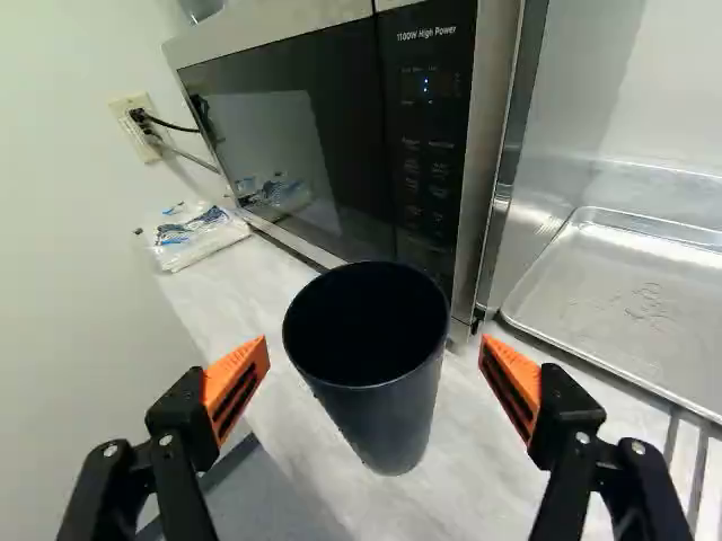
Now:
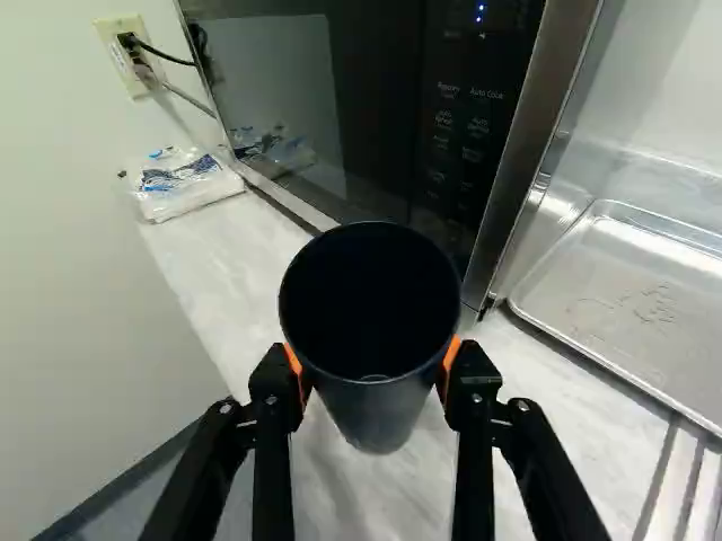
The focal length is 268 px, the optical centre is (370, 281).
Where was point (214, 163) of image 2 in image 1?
[222, 213]
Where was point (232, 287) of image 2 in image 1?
[244, 326]
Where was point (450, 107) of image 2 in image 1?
[415, 156]
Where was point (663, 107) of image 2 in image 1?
[626, 116]
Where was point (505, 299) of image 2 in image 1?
[498, 311]
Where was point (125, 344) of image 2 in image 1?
[146, 390]
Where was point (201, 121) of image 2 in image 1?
[207, 177]
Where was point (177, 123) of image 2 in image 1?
[186, 181]
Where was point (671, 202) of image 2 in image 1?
[650, 201]
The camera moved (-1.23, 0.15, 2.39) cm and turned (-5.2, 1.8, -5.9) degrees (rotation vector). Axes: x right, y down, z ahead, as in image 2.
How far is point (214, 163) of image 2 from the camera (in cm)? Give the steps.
In image 1: (222, 213)
Lens distortion: small
Corrected for the turn = (222, 213) rotated by (5.2, -1.8, 5.9) degrees = (216, 169)
Parallax in y = 169 - 163 = 6 px, too small to triangulate
Depth ≈ 49.2 cm
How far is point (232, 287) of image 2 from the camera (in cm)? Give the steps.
In image 1: (244, 326)
Lens distortion: small
Corrected for the turn = (244, 326) rotated by (5.2, -1.8, 5.9) degrees = (232, 288)
Parallax in y = 288 - 287 = 1 px, too small to triangulate
Depth ≈ 33.9 cm
